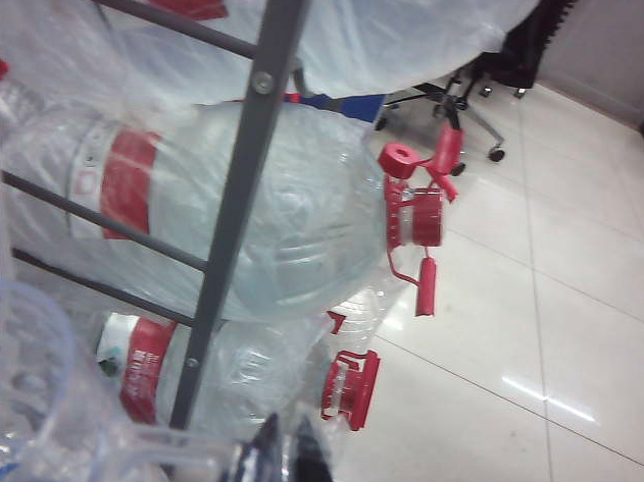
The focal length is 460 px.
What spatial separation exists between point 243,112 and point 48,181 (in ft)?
0.893

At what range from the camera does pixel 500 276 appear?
4.164 feet

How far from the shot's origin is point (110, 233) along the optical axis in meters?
0.422

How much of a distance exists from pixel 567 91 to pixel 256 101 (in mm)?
2776

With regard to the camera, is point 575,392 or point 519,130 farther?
point 519,130

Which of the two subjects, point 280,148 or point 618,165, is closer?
point 280,148

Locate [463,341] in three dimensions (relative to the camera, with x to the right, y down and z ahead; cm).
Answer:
(32.5, 23.2, 105.8)

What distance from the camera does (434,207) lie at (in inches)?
17.03

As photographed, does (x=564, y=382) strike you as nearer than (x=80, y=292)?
No

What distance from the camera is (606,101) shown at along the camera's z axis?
2.540 meters

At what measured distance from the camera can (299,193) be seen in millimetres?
396

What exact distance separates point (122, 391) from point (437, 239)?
1.397 ft

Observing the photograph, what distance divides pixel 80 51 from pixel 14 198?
0.634 feet

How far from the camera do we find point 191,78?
344 millimetres

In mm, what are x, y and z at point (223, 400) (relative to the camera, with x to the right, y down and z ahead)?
(-119, 194, 563)

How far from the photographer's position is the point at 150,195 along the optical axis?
0.412m

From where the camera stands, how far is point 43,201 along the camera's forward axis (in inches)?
17.23

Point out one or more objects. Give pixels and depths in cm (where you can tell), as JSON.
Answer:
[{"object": "pale tiled floor", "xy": [547, 303], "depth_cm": 124.9}, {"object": "mug", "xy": [37, 405]}]
